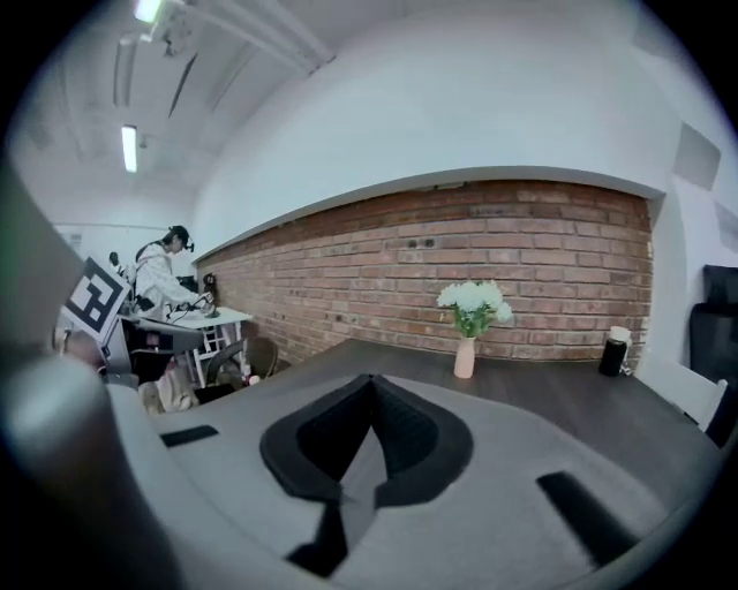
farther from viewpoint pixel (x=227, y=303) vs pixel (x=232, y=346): Pixel (x=227, y=303).
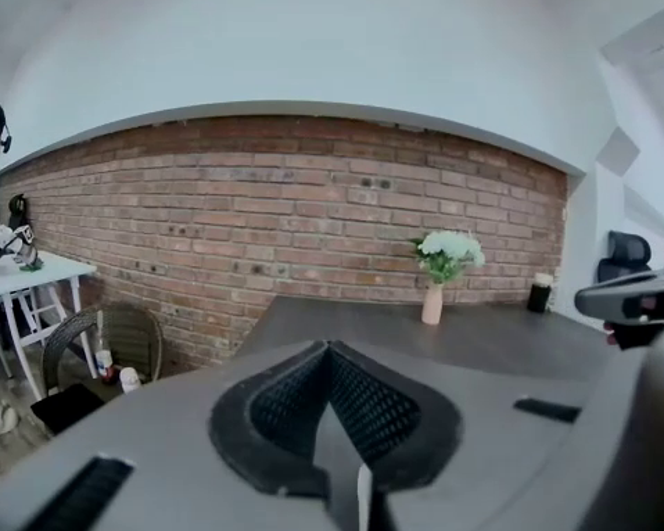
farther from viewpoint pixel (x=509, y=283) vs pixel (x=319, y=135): Pixel (x=509, y=283).
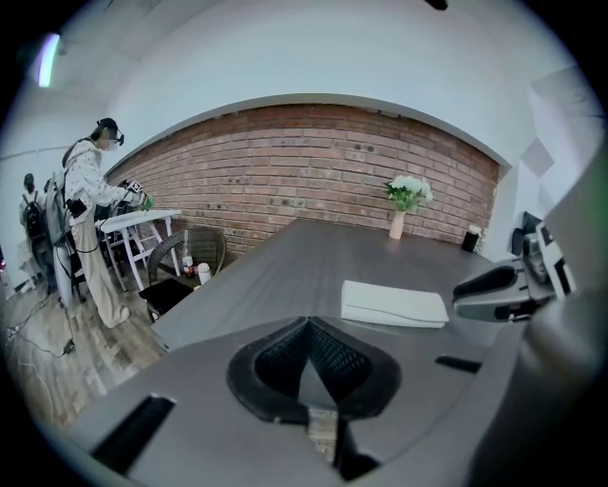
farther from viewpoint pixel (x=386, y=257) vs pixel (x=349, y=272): Pixel (x=386, y=257).
